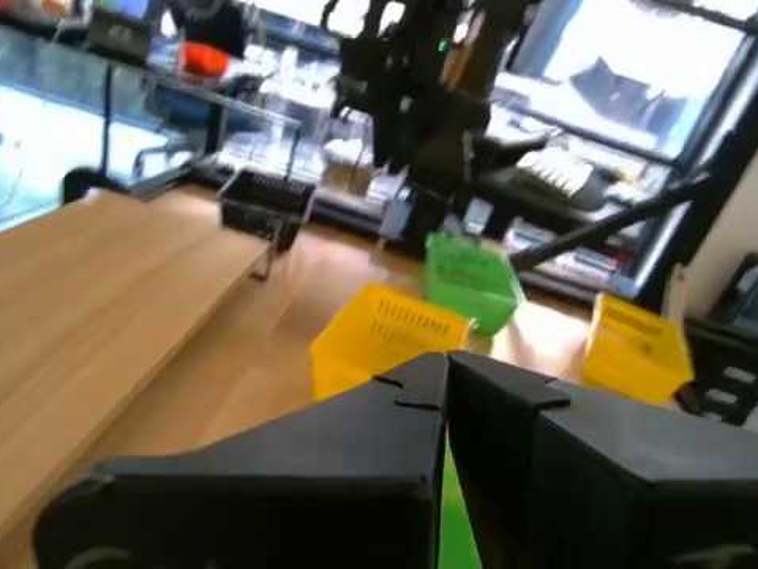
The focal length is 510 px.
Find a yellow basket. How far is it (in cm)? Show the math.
Pixel: (637, 362)
Edge pixels: (589, 336), (691, 369)
Span in the image = √((691 - 589)² + (369 - 336)²) = 107 px
Physical span ≈ 12.6 cm
Depth = focal length × physical span / span in the image = 510 × 12.6 / 107 = 60.1 cm
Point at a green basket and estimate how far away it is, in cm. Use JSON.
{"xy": [468, 269], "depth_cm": 76.0}
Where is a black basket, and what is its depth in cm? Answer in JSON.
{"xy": [275, 215], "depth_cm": 64.9}
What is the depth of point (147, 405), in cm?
38.0
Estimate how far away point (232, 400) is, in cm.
41.1
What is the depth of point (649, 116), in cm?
336.7
